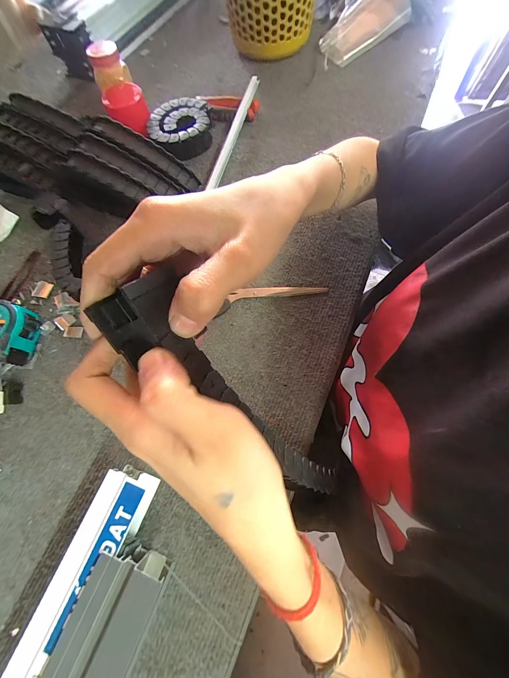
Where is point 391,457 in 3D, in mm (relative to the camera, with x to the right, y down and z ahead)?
(86, 75, 164)

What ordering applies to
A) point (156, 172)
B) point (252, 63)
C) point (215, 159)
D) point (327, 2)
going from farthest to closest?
1. point (327, 2)
2. point (252, 63)
3. point (215, 159)
4. point (156, 172)

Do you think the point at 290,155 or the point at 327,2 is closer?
the point at 290,155

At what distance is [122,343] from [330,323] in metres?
0.238

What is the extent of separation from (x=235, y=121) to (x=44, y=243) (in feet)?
1.119

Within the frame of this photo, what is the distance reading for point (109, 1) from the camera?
498 mm

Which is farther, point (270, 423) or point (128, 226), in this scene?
point (270, 423)

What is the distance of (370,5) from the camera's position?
490mm

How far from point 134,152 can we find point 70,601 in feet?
1.540

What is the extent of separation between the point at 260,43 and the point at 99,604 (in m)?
0.776

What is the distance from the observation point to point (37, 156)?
1.081ft

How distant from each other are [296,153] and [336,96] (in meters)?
0.167

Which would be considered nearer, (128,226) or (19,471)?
(128,226)

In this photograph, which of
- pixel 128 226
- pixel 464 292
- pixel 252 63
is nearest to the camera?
pixel 128 226

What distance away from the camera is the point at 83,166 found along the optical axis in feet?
1.042

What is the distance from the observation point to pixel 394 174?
0.244 metres

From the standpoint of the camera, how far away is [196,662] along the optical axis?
213 millimetres

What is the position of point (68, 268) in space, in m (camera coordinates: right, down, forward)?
(-0.222, -0.085, 0.312)

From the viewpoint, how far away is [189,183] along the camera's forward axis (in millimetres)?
369

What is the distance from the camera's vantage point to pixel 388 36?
18.89 inches

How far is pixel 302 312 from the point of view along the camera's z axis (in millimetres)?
316

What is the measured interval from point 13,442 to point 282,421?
0.948 ft

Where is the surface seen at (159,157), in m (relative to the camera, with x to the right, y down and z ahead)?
(-0.129, -0.248, 0.354)
